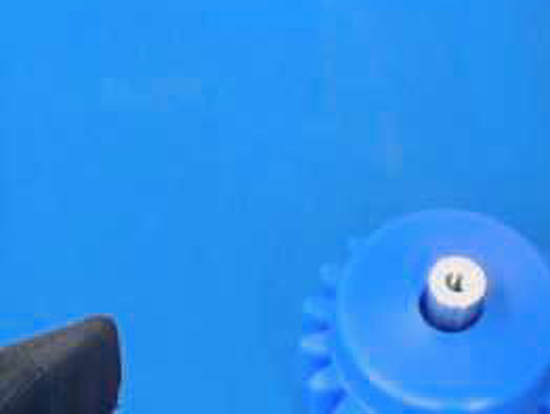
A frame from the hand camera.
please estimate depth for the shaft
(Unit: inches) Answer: 11.3 inches, roughly.
